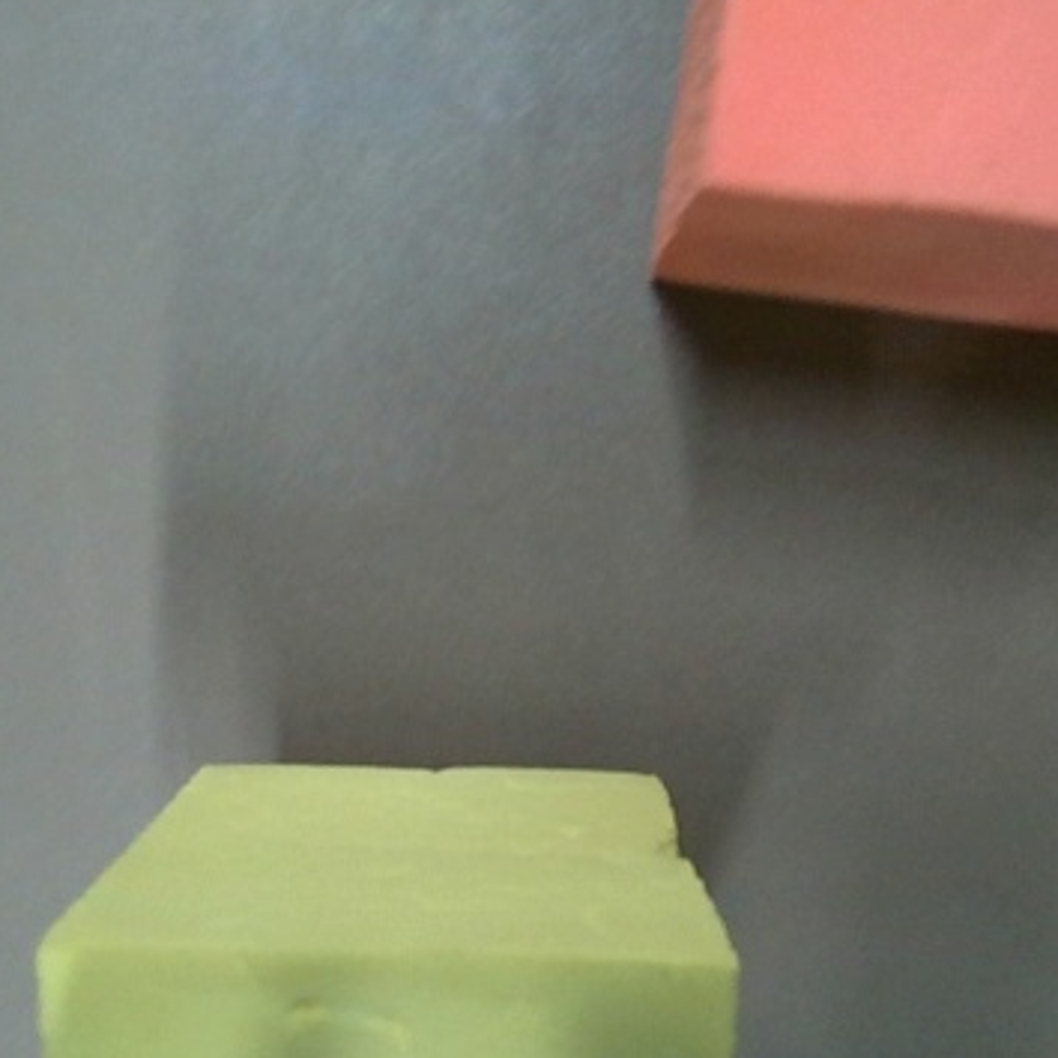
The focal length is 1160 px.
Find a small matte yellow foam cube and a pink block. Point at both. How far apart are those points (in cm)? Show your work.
Small matte yellow foam cube: pixel (390, 1026), depth ≈ 10.1 cm
Pink block: pixel (1029, 121), depth ≈ 10.8 cm
Offset across the image ≈ 10.2 cm
Depth offset = 10.8 − 10.1 = 0.7 cm
Straight-line distance = √(offset across the image² + depth offset²) = √(10.2² + 0.7²) = 10.2 cm
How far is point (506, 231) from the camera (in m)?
0.167
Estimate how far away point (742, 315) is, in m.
0.167
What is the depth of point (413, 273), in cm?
16.9
